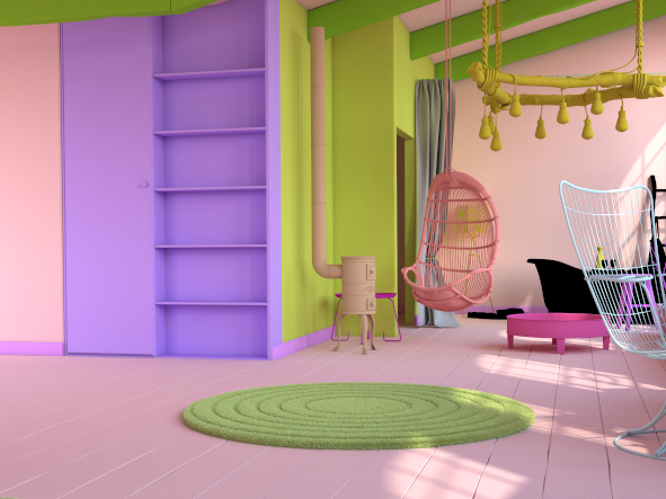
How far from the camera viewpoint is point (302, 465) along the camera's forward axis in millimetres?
4235

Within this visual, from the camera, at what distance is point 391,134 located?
9.99 metres

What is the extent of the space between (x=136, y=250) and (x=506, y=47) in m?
6.44

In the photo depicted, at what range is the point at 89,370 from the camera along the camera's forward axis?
746 cm

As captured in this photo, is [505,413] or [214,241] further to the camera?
[214,241]

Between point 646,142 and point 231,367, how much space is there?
7.18 m

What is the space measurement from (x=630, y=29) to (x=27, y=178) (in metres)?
7.81

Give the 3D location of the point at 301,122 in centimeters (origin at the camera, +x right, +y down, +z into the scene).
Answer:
(-28, -114, 895)

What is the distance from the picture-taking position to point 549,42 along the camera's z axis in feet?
41.5

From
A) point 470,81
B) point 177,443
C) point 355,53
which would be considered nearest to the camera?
point 177,443

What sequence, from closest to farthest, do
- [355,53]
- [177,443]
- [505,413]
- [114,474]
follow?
[114,474], [177,443], [505,413], [355,53]

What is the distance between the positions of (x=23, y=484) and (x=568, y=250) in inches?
388

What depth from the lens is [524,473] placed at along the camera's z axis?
13.4 feet

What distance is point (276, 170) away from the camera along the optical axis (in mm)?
8195

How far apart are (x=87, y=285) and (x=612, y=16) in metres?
7.56

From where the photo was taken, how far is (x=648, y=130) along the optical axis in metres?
12.5

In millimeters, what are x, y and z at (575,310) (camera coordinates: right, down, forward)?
(2771, 698, 11534)

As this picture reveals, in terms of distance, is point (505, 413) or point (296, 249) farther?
point (296, 249)

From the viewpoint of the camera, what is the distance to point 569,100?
896 centimetres

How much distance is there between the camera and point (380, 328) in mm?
10028

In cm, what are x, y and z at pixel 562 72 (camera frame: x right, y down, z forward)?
(290, -223, 1277)

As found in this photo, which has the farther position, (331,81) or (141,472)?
(331,81)

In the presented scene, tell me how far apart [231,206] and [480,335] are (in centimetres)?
320
